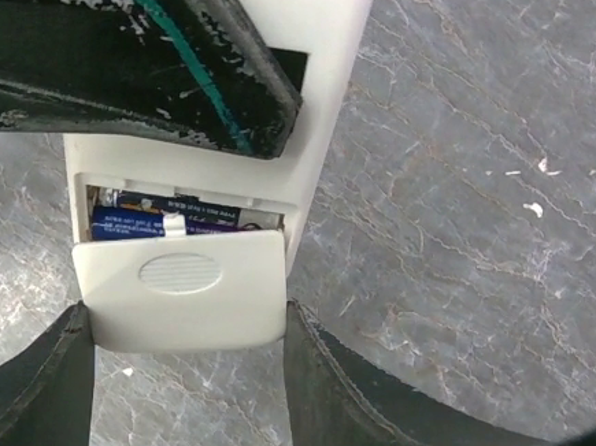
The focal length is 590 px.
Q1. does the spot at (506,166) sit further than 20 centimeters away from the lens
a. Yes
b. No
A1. a

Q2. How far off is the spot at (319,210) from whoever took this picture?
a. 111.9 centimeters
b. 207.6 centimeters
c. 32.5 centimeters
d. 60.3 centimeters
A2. c

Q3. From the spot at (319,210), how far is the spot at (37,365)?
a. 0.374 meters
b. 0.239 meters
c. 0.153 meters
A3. b

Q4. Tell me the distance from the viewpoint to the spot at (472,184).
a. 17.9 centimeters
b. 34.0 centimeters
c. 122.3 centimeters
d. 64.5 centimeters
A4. b

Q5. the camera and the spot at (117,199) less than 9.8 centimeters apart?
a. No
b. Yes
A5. a

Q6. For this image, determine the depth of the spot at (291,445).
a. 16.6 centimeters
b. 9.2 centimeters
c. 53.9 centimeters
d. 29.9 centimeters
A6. d

